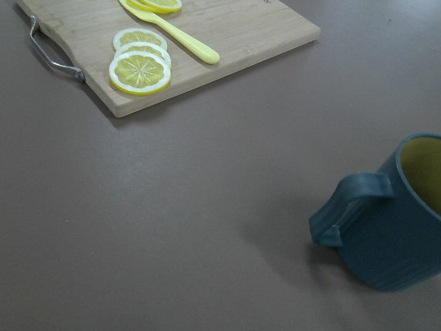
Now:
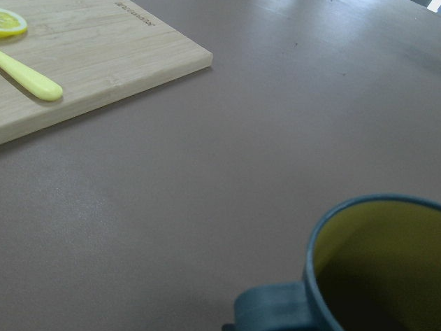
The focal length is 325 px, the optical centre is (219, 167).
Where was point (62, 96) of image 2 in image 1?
[219, 61]
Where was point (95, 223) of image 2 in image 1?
[252, 152]
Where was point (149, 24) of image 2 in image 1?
[267, 1]
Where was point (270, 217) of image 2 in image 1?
[373, 162]
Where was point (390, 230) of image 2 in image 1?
out of view
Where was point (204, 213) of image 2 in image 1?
[324, 154]
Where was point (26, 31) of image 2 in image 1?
[181, 8]
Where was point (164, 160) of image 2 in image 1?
[291, 114]
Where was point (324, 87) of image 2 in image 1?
[416, 62]
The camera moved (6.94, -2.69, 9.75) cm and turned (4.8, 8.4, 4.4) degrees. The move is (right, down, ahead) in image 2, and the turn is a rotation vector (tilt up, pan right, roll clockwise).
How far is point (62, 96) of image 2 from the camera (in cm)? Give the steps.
Same point in image 1: (219, 61)
Lens distortion: small
Without the rotation = (219, 61) rotated by (-4.8, -8.4, -4.4) degrees = (165, 91)
Disparity in x = 165 - 62 = 103 px
Pixels from centre = 165 - 219 = -54 px
Depth = (focal length * move right - pixels from centre * move ahead) / disparity = (325 * 6.94 - (-54) * 9.75) / 103 = (2255.5 - (-526.5)) / 103 = 2782 / 103 = 27.0 cm
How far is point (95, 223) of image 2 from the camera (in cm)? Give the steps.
Same point in image 1: (252, 152)
Lens distortion: small
Without the rotation = (252, 152) rotated by (-4.8, -8.4, -4.4) degrees = (204, 179)
Disparity in x = 204 - 95 = 109 px
Pixels from centre = 204 - 219 = -15 px
Depth = (focal length * move right - pixels from centre * move ahead) / disparity = (325 * 6.94 - (-15) * 9.75) / 109 = (2255.5 - (-146.25)) / 109 = 2401.75 / 109 = 22.0 cm
